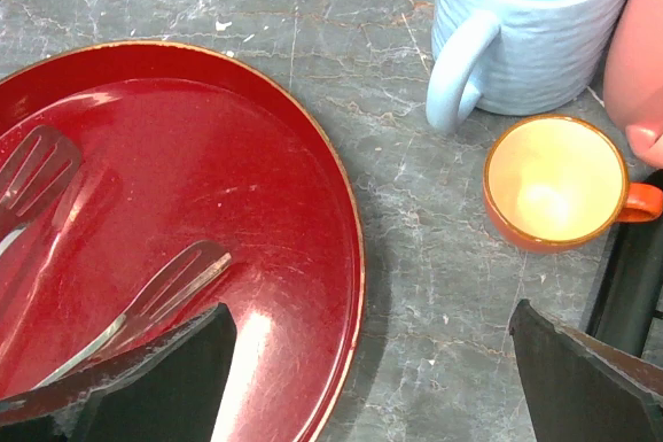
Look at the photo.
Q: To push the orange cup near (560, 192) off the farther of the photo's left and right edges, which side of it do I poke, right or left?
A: right
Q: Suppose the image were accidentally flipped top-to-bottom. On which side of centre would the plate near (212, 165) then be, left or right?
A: left
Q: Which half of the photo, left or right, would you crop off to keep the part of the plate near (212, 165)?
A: right
